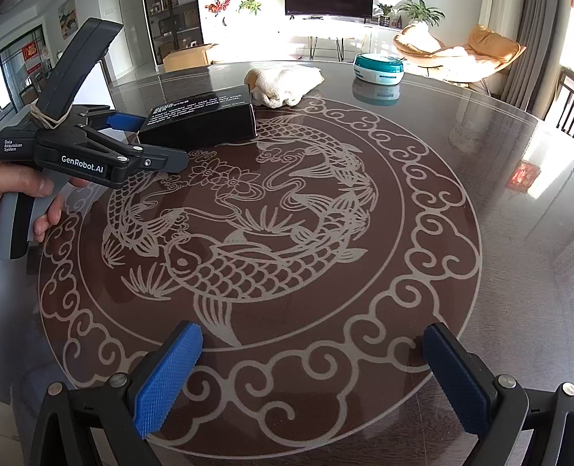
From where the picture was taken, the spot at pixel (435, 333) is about 9.0cm away.
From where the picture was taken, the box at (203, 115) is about 19.1cm away.
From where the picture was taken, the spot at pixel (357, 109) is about 25.0cm away.
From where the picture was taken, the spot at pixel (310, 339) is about 11.0cm away.
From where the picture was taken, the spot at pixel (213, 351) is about 10.9cm away.
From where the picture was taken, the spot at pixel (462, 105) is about 27.7cm away.
